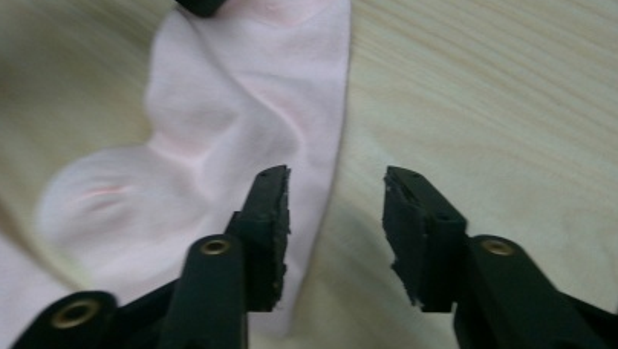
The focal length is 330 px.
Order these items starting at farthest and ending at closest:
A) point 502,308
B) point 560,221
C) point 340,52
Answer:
point 340,52
point 560,221
point 502,308

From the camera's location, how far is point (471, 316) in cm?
6.5

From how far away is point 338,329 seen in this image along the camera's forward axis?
0.11 metres

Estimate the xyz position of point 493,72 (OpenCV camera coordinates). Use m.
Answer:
(0.081, -0.045, 0.146)

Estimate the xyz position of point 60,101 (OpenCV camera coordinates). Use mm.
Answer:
(-114, -33, 151)

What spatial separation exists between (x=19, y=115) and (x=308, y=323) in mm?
157

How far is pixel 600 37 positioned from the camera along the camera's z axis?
0.492ft

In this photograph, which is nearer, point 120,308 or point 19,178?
point 120,308

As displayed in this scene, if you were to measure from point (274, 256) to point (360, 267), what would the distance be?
0.05m

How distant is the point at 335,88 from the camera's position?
0.479 feet

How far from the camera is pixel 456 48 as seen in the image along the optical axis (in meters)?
0.15

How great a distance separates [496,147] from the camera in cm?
13.3

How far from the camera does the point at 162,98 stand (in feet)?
0.45

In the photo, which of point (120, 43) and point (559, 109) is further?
point (120, 43)

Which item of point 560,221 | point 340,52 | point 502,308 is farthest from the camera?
point 340,52

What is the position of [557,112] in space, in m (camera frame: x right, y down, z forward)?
(0.103, -0.026, 0.137)

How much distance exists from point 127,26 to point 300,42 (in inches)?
3.49

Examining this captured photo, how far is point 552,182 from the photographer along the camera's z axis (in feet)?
0.41

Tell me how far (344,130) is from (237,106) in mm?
45

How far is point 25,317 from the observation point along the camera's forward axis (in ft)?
0.37

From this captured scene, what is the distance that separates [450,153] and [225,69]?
0.339 ft
